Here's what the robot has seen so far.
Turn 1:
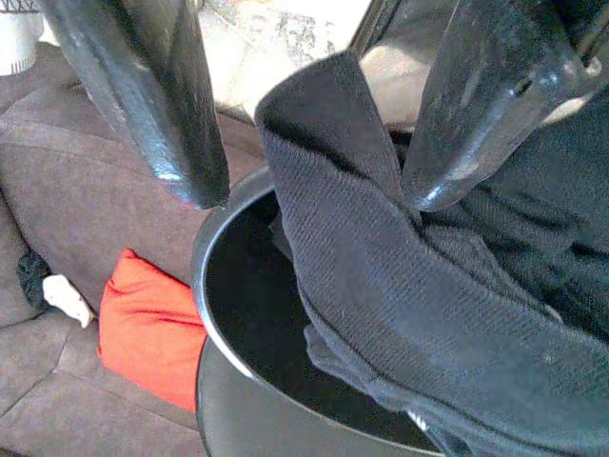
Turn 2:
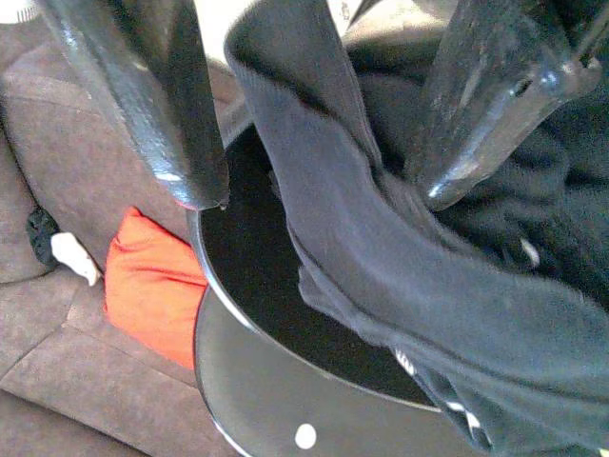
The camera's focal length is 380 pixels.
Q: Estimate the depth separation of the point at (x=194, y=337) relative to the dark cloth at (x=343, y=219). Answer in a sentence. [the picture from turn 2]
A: The point at (x=194, y=337) is farther from the camera than the dark cloth at (x=343, y=219) by 26.0 centimetres.
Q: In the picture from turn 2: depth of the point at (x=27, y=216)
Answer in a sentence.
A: The point at (x=27, y=216) appears at a camera distance of 78.8 centimetres.
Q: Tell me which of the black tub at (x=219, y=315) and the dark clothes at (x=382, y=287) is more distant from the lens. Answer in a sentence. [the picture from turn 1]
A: As for the black tub at (x=219, y=315) and the dark clothes at (x=382, y=287), the farther away is the black tub.
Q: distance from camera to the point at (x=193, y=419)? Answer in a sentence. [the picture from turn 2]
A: The picture puts the point at (x=193, y=419) at a depth of 88.3 centimetres.
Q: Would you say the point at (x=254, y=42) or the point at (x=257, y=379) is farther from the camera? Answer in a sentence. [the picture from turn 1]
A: Between the point at (x=254, y=42) and the point at (x=257, y=379), the more distant from the lens is the point at (x=254, y=42).
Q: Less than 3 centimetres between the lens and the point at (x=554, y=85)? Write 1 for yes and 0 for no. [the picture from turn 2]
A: 0
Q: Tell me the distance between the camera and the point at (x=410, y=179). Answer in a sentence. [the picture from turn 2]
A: The distance between the lens and the point at (x=410, y=179) is 10.1 centimetres.
